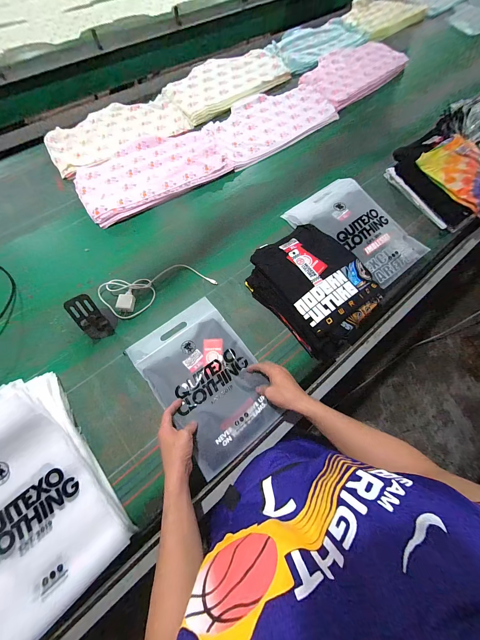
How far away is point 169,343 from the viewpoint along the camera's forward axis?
0.601 metres

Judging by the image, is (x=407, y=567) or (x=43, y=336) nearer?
(x=407, y=567)

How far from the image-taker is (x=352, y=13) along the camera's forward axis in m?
1.240

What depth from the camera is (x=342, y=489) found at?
27.8 centimetres

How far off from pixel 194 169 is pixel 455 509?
946 millimetres

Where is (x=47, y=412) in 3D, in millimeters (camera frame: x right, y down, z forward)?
(-393, 188, 486)

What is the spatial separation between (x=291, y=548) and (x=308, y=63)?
1.630 metres

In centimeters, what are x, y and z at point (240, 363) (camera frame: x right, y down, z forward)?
(0.1, 10.4, 57.7)

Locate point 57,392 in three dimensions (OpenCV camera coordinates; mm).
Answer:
(-414, 164, 541)

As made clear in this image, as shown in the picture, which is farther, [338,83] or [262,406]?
[338,83]

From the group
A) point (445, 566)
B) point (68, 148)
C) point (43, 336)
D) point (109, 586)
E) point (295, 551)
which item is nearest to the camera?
point (445, 566)

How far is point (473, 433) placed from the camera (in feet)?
4.658

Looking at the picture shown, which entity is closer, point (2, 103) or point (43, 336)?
point (43, 336)

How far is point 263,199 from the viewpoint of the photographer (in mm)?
827

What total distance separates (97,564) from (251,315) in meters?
0.573

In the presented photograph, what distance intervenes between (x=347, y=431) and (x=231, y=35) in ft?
7.594

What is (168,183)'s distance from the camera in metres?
0.767

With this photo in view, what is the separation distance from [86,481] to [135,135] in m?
1.059

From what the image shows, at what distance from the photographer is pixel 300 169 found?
86.7 centimetres

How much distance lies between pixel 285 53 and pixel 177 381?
4.835 feet

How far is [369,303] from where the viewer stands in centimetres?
58.0

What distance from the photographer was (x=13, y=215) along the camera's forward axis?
2.465 ft

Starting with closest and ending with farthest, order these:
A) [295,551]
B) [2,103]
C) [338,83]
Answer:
[295,551]
[338,83]
[2,103]
